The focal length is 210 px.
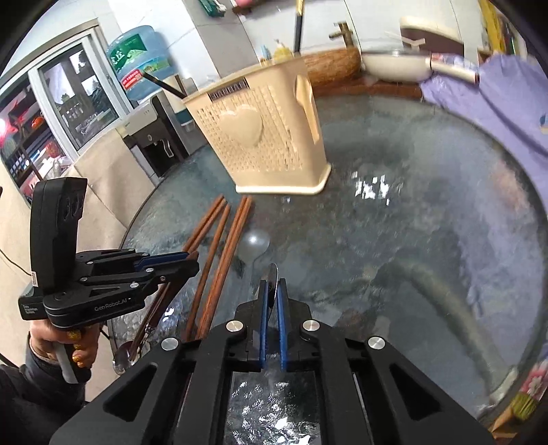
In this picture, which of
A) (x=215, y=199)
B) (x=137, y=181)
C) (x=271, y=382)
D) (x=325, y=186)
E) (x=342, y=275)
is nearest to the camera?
(x=271, y=382)

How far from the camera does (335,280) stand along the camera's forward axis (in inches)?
6.54

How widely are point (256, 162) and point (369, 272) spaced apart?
0.177 meters

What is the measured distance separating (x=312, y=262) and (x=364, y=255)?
0.047 meters

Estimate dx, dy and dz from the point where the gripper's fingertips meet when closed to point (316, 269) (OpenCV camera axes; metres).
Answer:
(0.037, -0.003, 0.051)

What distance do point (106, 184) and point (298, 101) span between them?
1.068 metres

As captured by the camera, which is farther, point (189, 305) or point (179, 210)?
point (179, 210)

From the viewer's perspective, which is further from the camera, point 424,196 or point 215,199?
point 215,199

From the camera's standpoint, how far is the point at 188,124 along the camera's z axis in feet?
2.544

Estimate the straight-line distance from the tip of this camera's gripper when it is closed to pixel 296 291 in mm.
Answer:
49

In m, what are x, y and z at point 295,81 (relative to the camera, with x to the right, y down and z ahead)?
(0.020, -0.138, 0.158)

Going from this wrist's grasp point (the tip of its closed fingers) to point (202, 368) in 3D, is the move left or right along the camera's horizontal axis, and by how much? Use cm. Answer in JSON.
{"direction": "left", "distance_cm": 2.3}

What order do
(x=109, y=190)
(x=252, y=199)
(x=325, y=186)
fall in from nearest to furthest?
1. (x=325, y=186)
2. (x=252, y=199)
3. (x=109, y=190)

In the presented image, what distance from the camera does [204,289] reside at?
0.204m

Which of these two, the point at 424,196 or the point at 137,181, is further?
the point at 137,181

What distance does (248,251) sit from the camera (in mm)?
222

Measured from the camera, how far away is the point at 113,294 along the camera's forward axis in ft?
0.342

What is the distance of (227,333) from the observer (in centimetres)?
7.2

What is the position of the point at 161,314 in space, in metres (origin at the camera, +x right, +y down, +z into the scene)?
(-0.114, 0.085, 0.180)

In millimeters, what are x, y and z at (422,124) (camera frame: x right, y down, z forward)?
(282, -203, 287)

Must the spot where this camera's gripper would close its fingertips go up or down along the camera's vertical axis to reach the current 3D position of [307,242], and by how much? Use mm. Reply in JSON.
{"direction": "up", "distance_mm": 25}

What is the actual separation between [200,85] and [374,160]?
0.953 metres

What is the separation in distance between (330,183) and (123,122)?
43.72 inches

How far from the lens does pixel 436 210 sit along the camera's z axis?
16.9 cm

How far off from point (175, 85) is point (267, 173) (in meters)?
0.744

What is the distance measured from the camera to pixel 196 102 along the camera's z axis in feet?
0.643

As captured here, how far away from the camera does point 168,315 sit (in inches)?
7.72
